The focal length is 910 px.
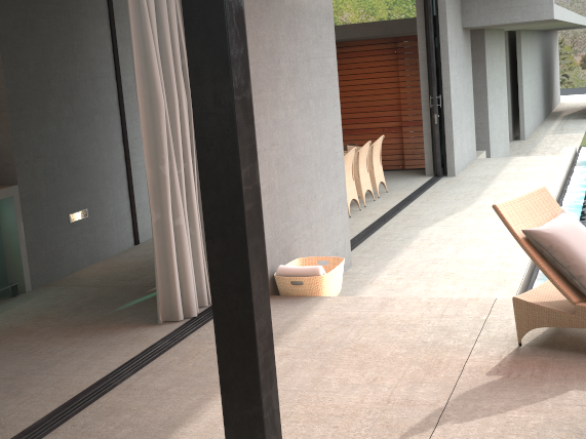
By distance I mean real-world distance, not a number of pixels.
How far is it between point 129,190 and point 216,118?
692cm

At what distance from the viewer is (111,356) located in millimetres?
5630

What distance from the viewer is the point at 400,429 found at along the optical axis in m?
4.25

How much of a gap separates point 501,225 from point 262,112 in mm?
4487

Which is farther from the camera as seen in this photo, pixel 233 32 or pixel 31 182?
pixel 31 182

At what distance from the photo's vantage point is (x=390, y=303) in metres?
6.39

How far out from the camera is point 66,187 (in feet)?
26.6

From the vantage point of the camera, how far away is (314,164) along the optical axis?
7917mm

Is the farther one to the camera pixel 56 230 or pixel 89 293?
pixel 56 230

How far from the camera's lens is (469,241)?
962 centimetres

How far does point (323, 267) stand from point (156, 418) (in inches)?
117

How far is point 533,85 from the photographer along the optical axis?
27.6 metres

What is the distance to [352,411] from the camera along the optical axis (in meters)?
4.50

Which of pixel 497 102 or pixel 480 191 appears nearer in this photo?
pixel 480 191

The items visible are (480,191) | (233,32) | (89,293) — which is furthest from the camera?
(480,191)

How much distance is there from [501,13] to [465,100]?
1.54 meters

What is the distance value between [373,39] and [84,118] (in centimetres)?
1165

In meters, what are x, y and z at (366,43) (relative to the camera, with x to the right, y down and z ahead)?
(1.56, -3.72, 19.16)

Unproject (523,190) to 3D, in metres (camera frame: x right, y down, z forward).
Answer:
(3.20, -0.41, 12.63)

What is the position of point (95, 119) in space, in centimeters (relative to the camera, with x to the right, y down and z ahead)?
(-188, -95, 858)

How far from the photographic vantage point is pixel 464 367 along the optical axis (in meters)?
4.99

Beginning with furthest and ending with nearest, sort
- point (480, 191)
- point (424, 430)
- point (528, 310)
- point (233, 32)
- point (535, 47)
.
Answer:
1. point (535, 47)
2. point (480, 191)
3. point (528, 310)
4. point (424, 430)
5. point (233, 32)

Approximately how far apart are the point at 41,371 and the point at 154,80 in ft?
6.63
